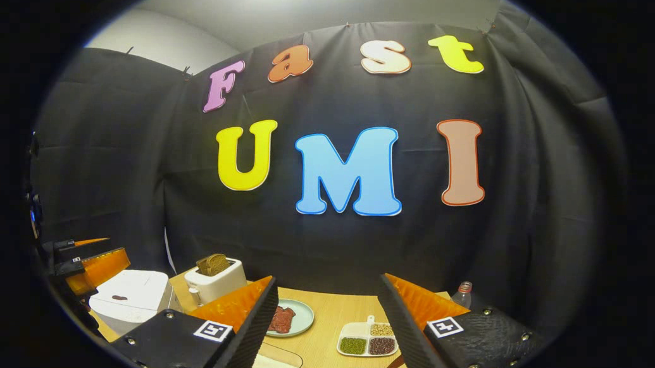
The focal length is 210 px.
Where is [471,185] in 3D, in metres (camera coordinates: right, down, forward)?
(0.454, -0.001, 0.521)

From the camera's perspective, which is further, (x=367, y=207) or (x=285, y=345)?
(x=367, y=207)

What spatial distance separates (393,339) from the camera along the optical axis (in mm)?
373

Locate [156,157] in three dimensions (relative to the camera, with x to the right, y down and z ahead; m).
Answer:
(-0.979, -0.189, 0.847)

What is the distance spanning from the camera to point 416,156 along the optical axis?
1.911ft

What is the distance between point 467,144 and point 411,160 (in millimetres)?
207

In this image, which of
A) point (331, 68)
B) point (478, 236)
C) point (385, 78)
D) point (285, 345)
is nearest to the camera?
point (285, 345)

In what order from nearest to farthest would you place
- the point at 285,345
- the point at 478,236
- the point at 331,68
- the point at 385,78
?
the point at 285,345, the point at 478,236, the point at 385,78, the point at 331,68

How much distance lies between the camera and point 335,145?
0.671 metres

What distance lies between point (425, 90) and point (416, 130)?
188 mm

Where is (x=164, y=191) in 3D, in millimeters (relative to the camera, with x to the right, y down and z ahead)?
(-962, 37, 910)

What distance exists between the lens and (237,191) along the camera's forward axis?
2.524 feet

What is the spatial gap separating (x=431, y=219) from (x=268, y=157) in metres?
0.626

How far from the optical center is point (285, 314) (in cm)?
50.5

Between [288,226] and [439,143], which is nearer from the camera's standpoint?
[439,143]

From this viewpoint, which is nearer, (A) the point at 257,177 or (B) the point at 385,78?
(B) the point at 385,78

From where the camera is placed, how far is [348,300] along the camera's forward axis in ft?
2.005

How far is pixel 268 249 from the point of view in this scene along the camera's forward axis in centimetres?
73.3

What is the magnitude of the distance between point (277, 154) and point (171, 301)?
0.667m

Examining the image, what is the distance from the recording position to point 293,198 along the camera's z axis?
711 mm

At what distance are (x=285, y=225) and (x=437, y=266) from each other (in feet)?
1.880

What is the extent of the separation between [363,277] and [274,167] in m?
0.561

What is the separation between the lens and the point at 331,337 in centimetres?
41.2
